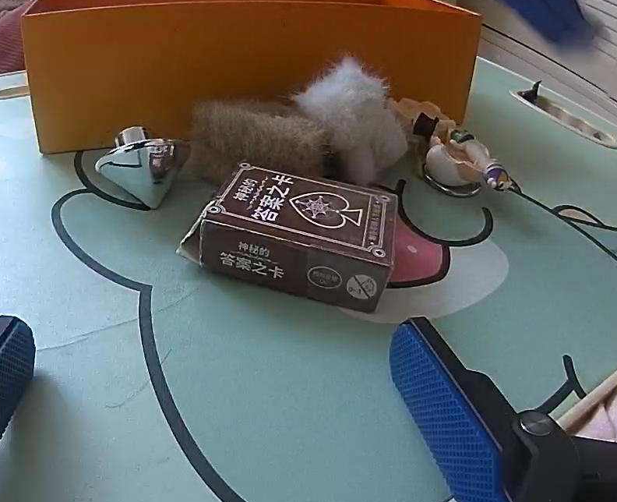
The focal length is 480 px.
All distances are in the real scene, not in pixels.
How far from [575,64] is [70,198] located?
1005mm

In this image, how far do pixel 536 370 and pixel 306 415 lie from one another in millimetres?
70

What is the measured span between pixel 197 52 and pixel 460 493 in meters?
0.184

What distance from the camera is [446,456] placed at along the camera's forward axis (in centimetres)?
8.9

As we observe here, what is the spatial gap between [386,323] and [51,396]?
3.69 inches

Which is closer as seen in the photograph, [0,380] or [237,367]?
[0,380]

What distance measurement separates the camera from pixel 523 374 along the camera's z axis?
0.128 meters

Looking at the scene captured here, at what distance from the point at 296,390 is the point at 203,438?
2.6 cm

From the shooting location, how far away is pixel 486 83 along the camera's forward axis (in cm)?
36.7

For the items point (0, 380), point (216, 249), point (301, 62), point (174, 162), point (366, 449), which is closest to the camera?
point (0, 380)

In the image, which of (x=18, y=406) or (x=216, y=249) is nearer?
(x=18, y=406)

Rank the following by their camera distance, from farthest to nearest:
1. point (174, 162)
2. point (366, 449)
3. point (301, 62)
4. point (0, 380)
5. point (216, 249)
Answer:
1. point (301, 62)
2. point (174, 162)
3. point (216, 249)
4. point (366, 449)
5. point (0, 380)

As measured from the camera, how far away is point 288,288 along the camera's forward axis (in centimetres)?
14.2

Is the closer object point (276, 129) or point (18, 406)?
point (18, 406)

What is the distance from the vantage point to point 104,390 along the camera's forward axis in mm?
107

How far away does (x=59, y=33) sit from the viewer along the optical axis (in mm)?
160

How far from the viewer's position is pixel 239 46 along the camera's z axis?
0.628 feet

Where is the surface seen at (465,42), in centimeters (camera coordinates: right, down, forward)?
(9.2, -11.1, 23.9)

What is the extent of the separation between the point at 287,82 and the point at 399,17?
0.223 feet

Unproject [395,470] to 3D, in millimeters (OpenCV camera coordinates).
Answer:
(22, 50, 101)

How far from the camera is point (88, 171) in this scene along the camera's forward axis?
185mm

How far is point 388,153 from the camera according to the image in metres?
0.191

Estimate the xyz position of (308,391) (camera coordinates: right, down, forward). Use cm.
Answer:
(0.1, 3.5, 11.7)
